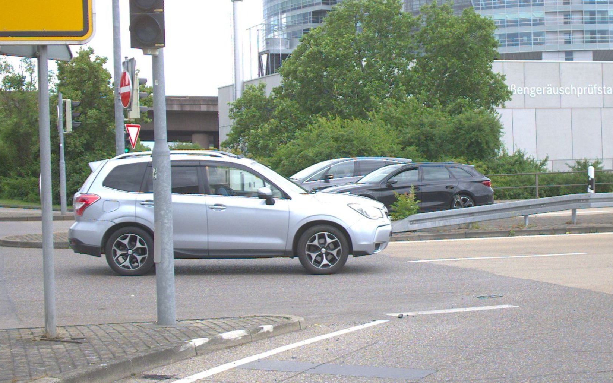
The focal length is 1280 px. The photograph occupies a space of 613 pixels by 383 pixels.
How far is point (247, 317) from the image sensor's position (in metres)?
13.1

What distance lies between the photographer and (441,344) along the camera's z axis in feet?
35.3

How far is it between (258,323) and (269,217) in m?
5.76

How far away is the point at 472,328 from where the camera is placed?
1195 cm

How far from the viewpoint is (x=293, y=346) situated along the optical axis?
421 inches

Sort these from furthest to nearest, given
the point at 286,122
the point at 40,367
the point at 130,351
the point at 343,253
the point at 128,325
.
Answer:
1. the point at 286,122
2. the point at 343,253
3. the point at 128,325
4. the point at 130,351
5. the point at 40,367

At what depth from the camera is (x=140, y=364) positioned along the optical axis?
8931mm

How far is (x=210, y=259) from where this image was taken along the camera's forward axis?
17543 millimetres

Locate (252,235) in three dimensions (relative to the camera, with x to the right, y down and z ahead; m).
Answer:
(-0.73, 0.60, 17.44)

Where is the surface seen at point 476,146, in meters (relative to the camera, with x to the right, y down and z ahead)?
(7.05, -1.84, 53.04)

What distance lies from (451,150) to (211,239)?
37077 mm

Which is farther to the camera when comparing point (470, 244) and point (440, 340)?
point (470, 244)

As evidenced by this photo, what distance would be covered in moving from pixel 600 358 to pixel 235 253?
323 inches

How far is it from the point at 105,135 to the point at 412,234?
3474 centimetres

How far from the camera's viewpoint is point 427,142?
53595mm

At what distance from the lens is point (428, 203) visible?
25.3m

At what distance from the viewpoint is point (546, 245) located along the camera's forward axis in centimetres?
2302

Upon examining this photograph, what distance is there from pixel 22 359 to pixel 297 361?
2064 mm

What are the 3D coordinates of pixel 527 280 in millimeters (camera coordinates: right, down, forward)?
(2874, 1150, 16571)

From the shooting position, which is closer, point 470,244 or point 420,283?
point 420,283

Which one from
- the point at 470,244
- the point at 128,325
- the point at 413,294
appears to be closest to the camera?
the point at 128,325

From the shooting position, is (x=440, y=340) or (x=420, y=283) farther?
(x=420, y=283)

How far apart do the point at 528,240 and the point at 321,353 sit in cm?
1448
